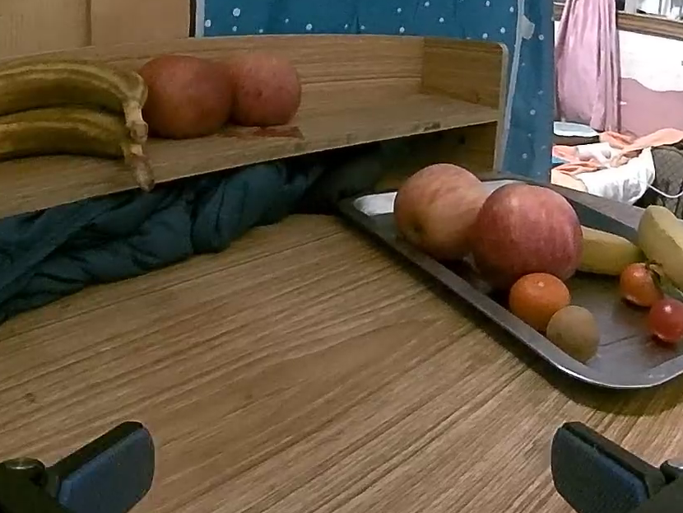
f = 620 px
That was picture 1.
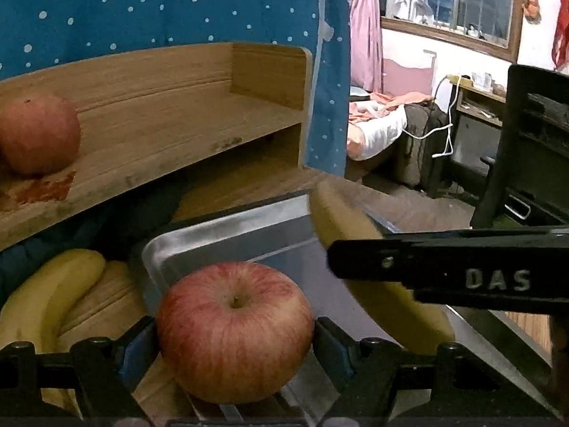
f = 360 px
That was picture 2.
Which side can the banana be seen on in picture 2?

right

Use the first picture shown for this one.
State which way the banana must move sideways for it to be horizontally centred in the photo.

right

